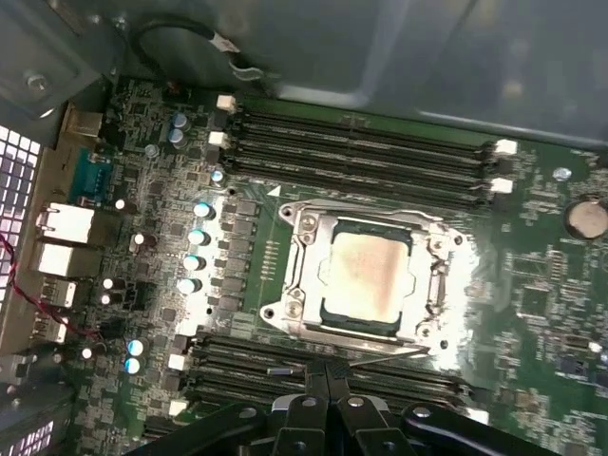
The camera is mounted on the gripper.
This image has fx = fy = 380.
Subtracting the depth of the point at column 341, row 397 from that of the cpu at column 366, row 275 gives 7.5 cm.
From the viewpoint of this photo, the point at column 76, row 234 is 18.0 cm away.
The point at column 181, row 178 lies at roughly 21.2 cm from the camera.
